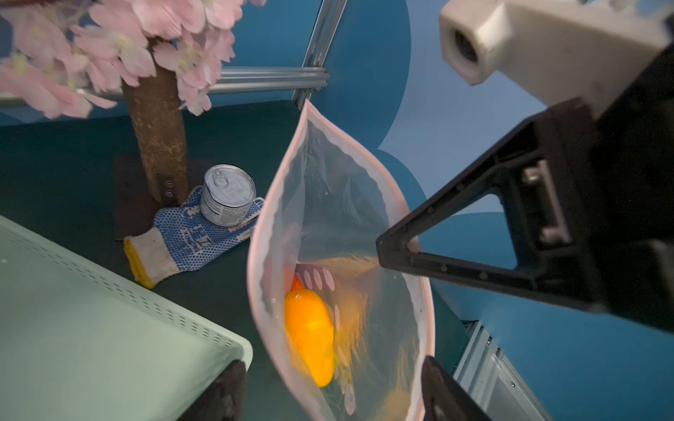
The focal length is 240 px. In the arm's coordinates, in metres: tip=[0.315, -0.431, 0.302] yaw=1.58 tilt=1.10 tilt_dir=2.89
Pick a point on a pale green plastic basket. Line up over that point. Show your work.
Pale green plastic basket: at (109, 327)
Where the gripper would land: (237, 382)
Gap right in the image ≈ -0.155 m
Gap up in the image ≈ 0.051 m
Image right, in the arm's axes = (cos(yaw), sin(yaw)) = (cos(1.58), sin(1.58)) = (-0.009, 1.000)
Image up, in the arm's axes = (-sin(yaw), cos(yaw)) = (-1.000, -0.009)
Move = gap right × image right + gap up × image up = -0.155 × (-0.009, 1.000) + 0.051 × (-1.000, -0.009) = (-0.050, -0.155) m
Goal = tip + move = (0.315, -0.431) + (-0.050, -0.155) = (0.265, -0.586) m
Length of the move = √((-0.050)² + (-0.155)²) = 0.163 m
Lined up before the move (within 0.02 m)? 0.163 ≥ 0.02, so no
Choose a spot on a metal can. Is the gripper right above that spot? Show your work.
Metal can: at (227, 196)
Where the gripper would land: (237, 382)
Gap right in the image ≈ -0.066 m
Gap up in the image ≈ 0.214 m
Image right, in the arm's axes = (cos(yaw), sin(yaw)) = (cos(1.58), sin(1.58)) = (-0.009, 1.000)
Image up, in the arm's axes = (-sin(yaw), cos(yaw)) = (-1.000, -0.009)
Move = gap right × image right + gap up × image up = -0.066 × (-0.009, 1.000) + 0.214 × (-1.000, -0.009) = (-0.213, -0.068) m
Goal = tip + move = (0.315, -0.431) + (-0.213, -0.068) = (0.102, -0.499) m
Length of the move = √((-0.213)² + (-0.068)²) = 0.224 m
Lined up (within 0.02 m)? 0.224 ≥ 0.02, so no
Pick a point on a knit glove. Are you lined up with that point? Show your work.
Knit glove: at (182, 243)
Where the gripper would land: (237, 382)
Gap right in the image ≈ -0.110 m
Gap up in the image ≈ 0.160 m
Image right, in the arm's axes = (cos(yaw), sin(yaw)) = (cos(1.58), sin(1.58)) = (-0.009, 1.000)
Image up, in the arm's axes = (-sin(yaw), cos(yaw)) = (-1.000, -0.009)
Move = gap right × image right + gap up × image up = -0.110 × (-0.009, 1.000) + 0.160 × (-1.000, -0.009) = (-0.159, -0.111) m
Goal = tip + move = (0.315, -0.431) + (-0.159, -0.111) = (0.156, -0.542) m
Length of the move = √((-0.159)² + (-0.111)²) = 0.194 m
Lined up (within 0.02 m)? 0.194 ≥ 0.02, so no
